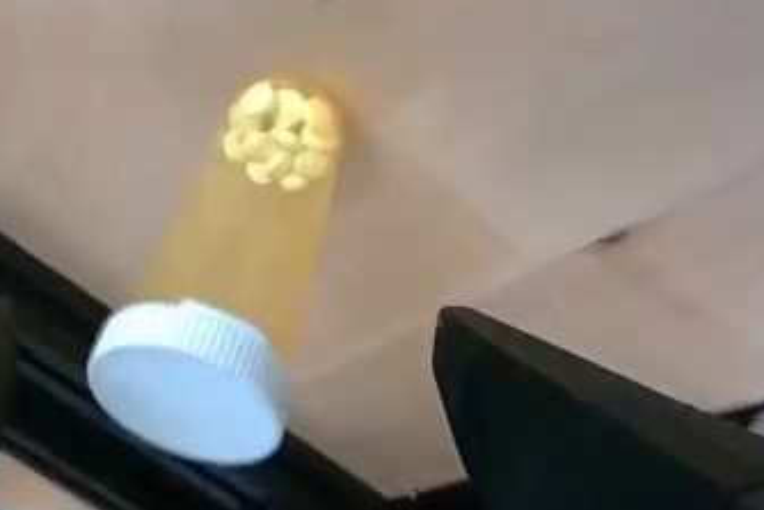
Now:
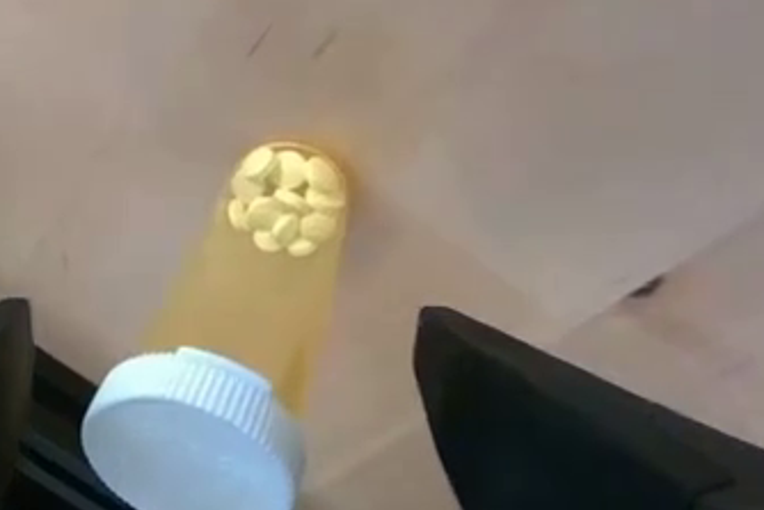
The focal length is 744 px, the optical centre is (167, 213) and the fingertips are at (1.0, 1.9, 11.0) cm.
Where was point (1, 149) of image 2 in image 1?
out of view
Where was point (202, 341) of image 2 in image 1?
[199, 285]
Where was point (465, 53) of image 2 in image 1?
[471, 10]
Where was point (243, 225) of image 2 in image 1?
[237, 157]
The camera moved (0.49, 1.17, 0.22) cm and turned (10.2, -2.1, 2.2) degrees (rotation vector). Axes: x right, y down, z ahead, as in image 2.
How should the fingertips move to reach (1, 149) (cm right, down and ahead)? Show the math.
Same point in image 1: out of view, so can't triangulate
Depth ≈ 15.8 cm
Right of the camera = (x − centre x) × depth ÷ focal length = (1 − 167) × 15.8 ÷ 744 = -3.5 cm
Down from the camera = (y − centre y) × depth ÷ focal length = (149 − 213) × 15.8 ÷ 744 = -1.4 cm
Offset = (right, down, depth) − fingertips = (-3.5, -1.4, 15.8) − (1.0, 1.9, 11.0) = (-4.5, -3.3, 4.8) cm
Between the fingers? no
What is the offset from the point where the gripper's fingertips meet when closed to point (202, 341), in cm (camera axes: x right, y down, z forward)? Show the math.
Same point in image 1: (199, 285)
Lens distortion: small
With the camera's turn undone = (199, 285) rotated by (-10.2, 2.1, -2.2) degrees = (233, 421)
Disparity in y = 421 − 341 = 80 px
Pixels from centre = 421 − 213 = 208 px
Depth = (focal length × move down − pixels from centre × move ahead) ÷ disparity = (744 × 1.17 − 208 × 0.22) ÷ 80 = (870.48 − 45.76) ÷ 80 = 824.72 ÷ 80 = 10.3 cm
Right of the camera = (x − centre x) × depth ÷ focal length = (202 − 167) × 10.3 ÷ 744 = 0.5 cm
Down from the camera = (y − centre y) × depth ÷ focal length = (341 − 213) × 10.3 ÷ 744 = 1.8 cm
Offset = (right, down, depth) − fingertips = (0.5, 1.8, 10.3) − (1.0, 1.9, 11.0) = (-0.5, -0.1, -0.7) cm
Between the fingers? yes
